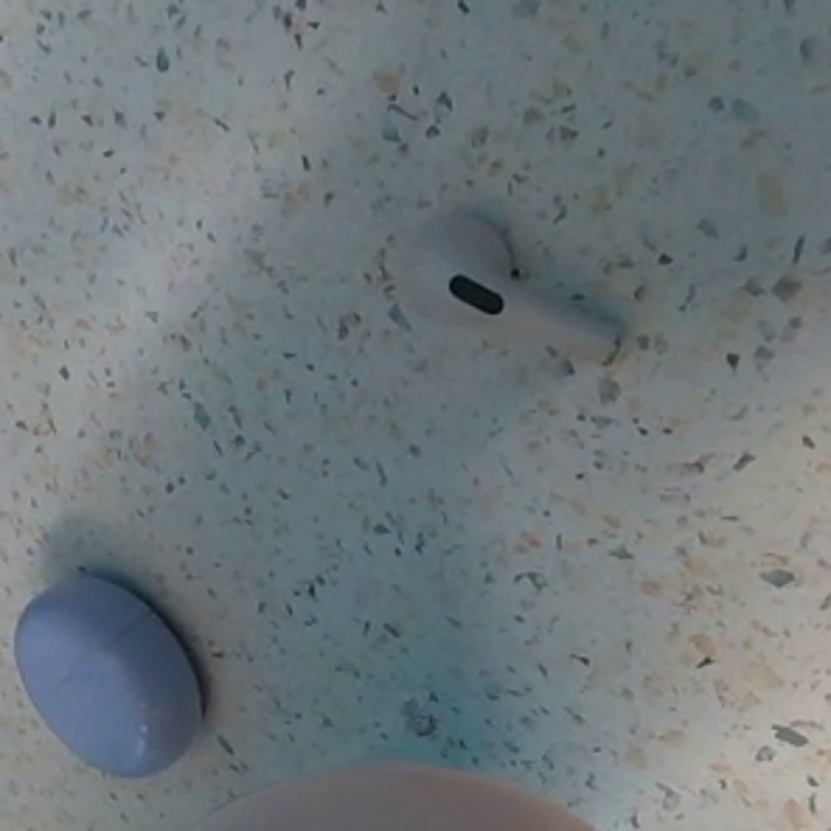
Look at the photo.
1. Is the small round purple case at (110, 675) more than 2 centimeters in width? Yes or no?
yes
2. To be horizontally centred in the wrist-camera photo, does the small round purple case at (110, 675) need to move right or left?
right
